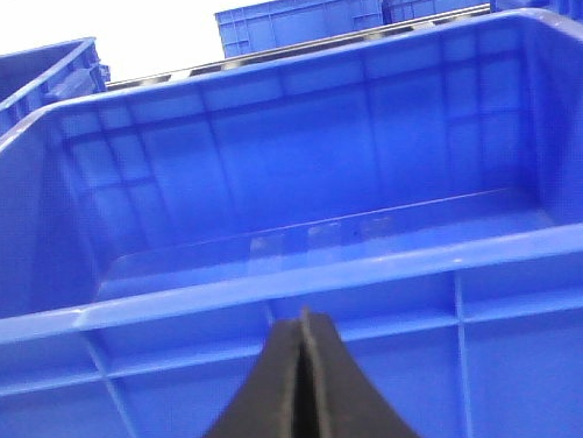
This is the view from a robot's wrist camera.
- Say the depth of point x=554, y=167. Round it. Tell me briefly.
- Around 0.43 metres.
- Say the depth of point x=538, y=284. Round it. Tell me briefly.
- Around 0.20 metres.
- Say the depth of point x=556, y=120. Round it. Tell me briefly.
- Around 0.41 metres.
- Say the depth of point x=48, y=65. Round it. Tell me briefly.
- Around 0.77 metres.
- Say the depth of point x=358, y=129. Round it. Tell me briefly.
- Around 0.48 metres.
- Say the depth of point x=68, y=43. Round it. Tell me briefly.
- Around 0.75 metres.
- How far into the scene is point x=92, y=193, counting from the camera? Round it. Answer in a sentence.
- I'd estimate 0.51 metres.
